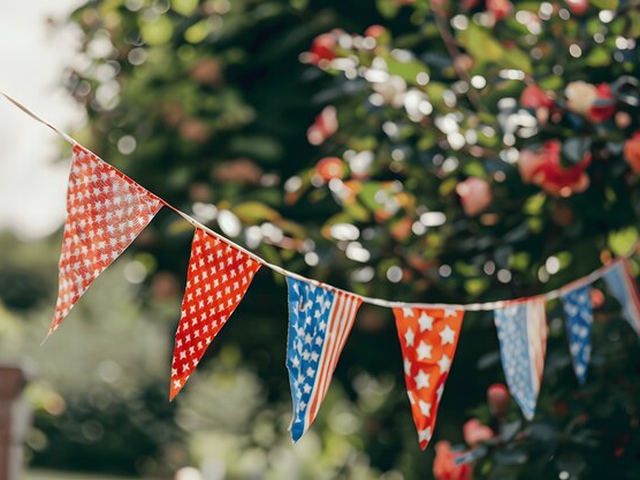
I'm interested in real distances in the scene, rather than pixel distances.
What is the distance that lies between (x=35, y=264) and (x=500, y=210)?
1441 cm

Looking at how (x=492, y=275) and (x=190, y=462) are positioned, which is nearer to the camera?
(x=492, y=275)

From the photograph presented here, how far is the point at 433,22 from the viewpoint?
3.22 metres

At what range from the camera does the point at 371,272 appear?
3305mm

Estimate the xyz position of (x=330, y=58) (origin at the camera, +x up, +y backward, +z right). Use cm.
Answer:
(57, -311, 3)

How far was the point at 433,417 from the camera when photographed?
7.85 ft

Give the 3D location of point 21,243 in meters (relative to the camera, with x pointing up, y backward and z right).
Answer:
(-0.06, -17.78, -5.39)

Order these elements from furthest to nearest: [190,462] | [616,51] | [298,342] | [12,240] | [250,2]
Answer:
[12,240]
[190,462]
[250,2]
[616,51]
[298,342]

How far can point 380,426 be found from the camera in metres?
4.03

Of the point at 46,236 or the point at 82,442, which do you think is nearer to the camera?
the point at 46,236

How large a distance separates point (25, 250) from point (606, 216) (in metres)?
15.2

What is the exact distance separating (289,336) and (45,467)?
9.02 metres

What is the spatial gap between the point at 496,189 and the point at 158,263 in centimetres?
164

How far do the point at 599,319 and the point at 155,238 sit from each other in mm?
1876

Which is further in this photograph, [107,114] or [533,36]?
[107,114]

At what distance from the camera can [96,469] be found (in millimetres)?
10535

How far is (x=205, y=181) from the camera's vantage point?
13.4 feet

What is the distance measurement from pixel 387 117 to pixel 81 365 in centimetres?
811

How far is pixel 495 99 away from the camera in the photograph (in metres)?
2.85

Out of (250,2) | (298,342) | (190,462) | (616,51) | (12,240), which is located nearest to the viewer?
(298,342)

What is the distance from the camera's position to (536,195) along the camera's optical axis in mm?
3016

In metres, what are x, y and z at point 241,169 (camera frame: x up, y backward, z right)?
(0.28, -3.90, -0.31)

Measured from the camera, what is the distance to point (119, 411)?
10.4m
